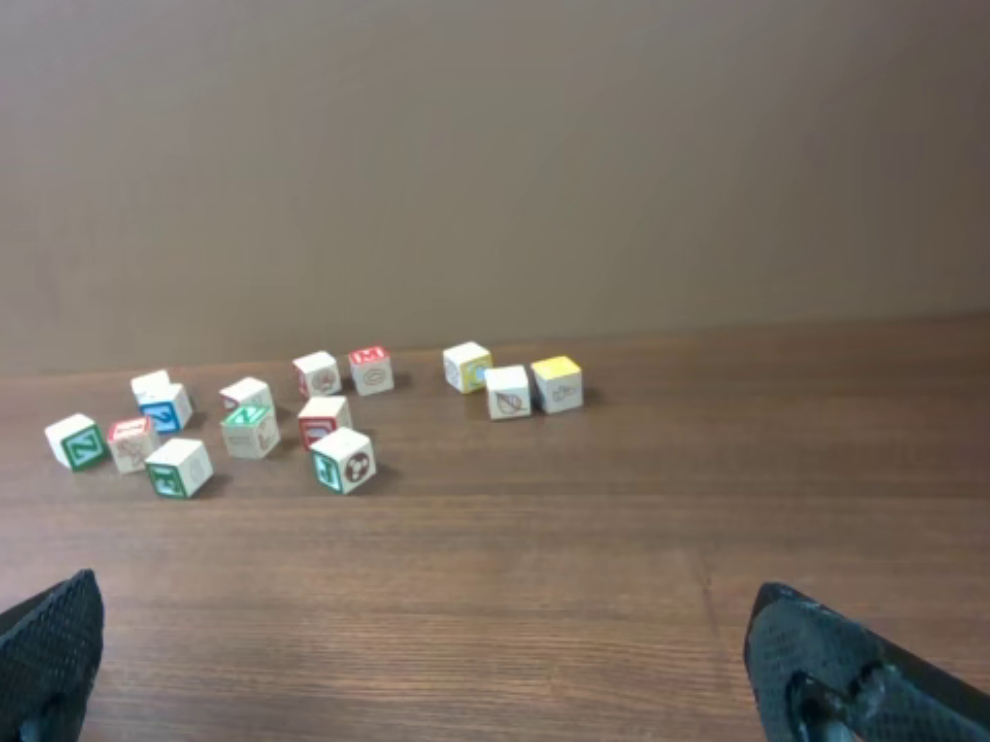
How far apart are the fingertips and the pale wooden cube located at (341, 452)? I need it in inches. 13.9 inches.
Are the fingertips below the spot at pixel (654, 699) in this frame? No.
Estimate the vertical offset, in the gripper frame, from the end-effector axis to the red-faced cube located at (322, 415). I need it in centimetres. 16.2 centimetres down.
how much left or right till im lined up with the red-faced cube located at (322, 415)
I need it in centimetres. 7.7 centimetres to the left.
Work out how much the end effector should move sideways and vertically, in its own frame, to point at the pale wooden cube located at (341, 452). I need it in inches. 2.2 inches to the left, then 6.4 inches down.
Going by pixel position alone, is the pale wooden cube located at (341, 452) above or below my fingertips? Above.
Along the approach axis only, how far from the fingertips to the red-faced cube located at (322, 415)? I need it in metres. 0.358 metres.
